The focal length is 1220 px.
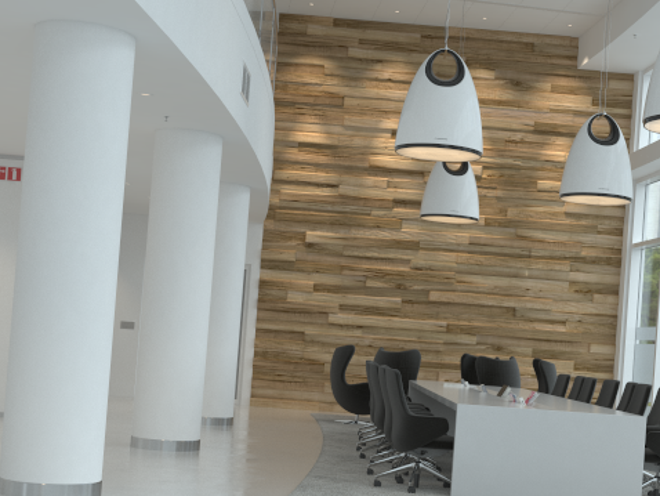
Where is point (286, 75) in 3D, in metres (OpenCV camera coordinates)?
(-0.72, -2.92, 21.18)

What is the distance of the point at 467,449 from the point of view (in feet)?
30.8

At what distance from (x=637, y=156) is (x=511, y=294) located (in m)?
3.20

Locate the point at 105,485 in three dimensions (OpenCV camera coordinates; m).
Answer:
(-1.61, 1.71, 8.87)

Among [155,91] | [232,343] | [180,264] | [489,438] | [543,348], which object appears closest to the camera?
[489,438]

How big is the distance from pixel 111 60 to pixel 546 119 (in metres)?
13.7

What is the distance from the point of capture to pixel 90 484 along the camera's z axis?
8126 mm

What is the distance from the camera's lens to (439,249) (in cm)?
2085

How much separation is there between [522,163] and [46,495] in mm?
14244

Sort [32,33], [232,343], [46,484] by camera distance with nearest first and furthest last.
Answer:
[46,484] < [32,33] < [232,343]

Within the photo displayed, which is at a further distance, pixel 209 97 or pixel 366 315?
pixel 366 315

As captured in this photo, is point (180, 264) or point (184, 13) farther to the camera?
point (180, 264)

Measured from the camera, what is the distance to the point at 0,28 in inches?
338

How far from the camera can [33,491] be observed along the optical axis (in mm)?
7949

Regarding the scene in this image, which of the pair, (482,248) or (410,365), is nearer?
(410,365)

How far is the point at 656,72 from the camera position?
972 centimetres

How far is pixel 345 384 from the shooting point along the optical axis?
57.3ft

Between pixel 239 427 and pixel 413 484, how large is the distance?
6.03 m

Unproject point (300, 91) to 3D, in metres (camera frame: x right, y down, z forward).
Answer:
(-0.49, -2.64, 21.17)

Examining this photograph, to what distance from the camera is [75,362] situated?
8.06 m

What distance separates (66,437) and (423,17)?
46.1 ft

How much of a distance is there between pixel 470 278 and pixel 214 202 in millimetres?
9328

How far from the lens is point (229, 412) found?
1578 centimetres
